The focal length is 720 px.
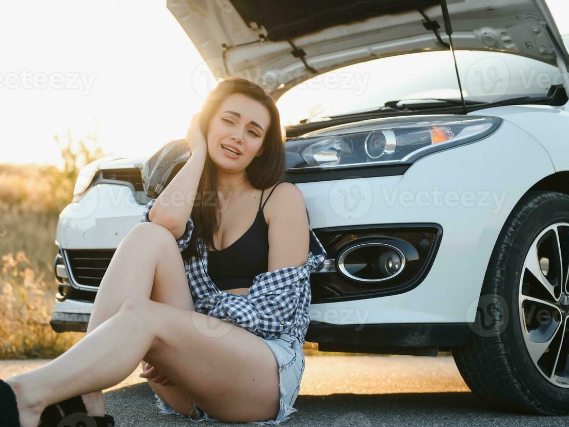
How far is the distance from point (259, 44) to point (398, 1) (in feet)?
2.85

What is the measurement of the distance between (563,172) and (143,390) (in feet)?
7.43

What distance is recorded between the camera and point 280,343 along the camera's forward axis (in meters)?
2.51

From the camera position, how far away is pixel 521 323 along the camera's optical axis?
8.76 feet

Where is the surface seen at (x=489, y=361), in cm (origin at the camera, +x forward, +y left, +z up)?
(264, -74, -53)

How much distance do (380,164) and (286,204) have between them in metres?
0.38

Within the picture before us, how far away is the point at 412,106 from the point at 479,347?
1290 millimetres

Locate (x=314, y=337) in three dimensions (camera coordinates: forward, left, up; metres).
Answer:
(2.69, -0.11, -0.46)

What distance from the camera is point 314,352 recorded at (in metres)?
6.23

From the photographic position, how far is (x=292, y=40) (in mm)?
3917

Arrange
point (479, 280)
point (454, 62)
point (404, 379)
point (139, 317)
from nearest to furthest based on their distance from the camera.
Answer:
1. point (139, 317)
2. point (479, 280)
3. point (454, 62)
4. point (404, 379)

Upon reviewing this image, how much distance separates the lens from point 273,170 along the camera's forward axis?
2.77 metres

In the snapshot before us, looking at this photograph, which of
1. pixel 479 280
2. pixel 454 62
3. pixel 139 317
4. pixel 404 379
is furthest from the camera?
pixel 404 379

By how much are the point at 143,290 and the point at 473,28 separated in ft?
6.34

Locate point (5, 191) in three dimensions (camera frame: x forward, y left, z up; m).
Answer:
(19.27, 7.56, 0.59)

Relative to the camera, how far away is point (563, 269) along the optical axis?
9.47 feet

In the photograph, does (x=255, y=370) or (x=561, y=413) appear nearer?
(x=255, y=370)

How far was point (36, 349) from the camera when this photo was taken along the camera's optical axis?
5.04m

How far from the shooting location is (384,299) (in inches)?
102

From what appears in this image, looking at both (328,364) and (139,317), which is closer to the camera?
(139,317)

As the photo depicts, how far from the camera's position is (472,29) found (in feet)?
10.8

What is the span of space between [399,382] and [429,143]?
1993mm
